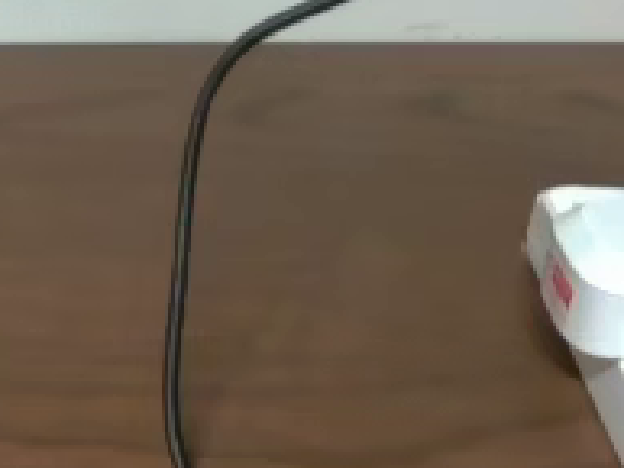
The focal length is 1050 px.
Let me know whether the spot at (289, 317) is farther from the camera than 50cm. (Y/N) N
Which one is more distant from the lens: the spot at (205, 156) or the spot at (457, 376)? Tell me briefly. The spot at (205, 156).
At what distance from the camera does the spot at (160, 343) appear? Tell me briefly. Close to 37.0cm.
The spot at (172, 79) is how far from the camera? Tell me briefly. About 56.0cm from the camera.
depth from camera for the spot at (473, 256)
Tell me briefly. 42.9cm from the camera.
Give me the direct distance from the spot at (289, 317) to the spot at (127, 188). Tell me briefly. Around 11.4cm.
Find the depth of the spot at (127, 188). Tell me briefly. The depth is 46.1cm.
